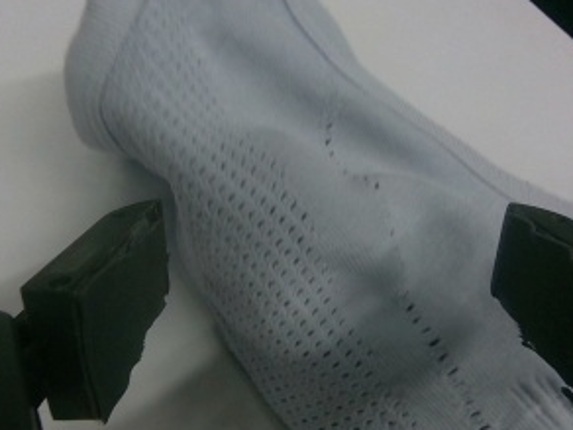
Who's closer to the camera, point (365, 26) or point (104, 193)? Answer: Point (104, 193).
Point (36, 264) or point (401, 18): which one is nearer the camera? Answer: Point (36, 264).
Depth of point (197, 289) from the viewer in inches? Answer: 5.4 inches.
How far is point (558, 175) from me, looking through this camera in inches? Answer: 9.8 inches.
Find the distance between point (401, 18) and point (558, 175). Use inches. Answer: 5.5 inches.
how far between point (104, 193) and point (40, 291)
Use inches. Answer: 3.6 inches.
